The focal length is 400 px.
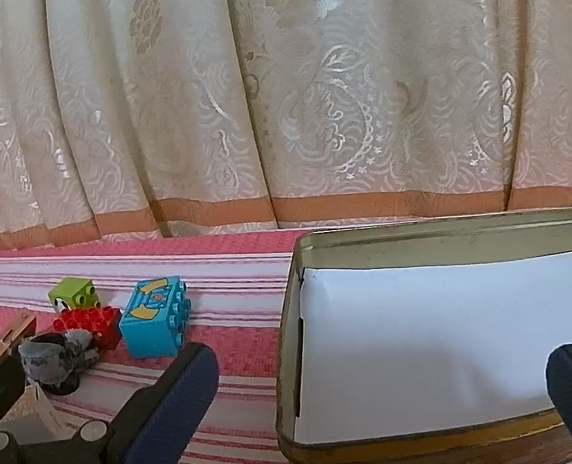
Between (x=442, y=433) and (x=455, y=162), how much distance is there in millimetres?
346

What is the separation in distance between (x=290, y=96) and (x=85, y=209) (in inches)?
12.03

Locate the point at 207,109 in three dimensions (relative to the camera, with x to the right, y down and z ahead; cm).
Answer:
(-8.8, -12.8, 40.6)

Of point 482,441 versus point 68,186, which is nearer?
point 482,441

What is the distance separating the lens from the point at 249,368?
255 mm

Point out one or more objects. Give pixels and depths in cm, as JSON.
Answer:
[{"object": "paper-lined gold tin", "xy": [506, 459], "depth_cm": 12.8}]

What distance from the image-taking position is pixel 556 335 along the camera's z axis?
0.212m

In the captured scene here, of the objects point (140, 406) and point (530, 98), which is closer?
point (140, 406)

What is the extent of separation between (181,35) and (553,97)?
40.1 centimetres

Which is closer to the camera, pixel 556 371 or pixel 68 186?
pixel 556 371

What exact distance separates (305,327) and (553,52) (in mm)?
361

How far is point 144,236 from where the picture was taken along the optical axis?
491 millimetres

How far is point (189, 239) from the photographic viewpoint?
468mm

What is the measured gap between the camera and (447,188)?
1.382ft

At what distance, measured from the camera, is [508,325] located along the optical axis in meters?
0.235

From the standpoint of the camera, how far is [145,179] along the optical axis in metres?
0.479

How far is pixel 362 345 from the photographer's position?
0.248 m

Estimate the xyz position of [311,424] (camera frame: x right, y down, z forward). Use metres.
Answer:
(0.010, 0.103, 0.198)
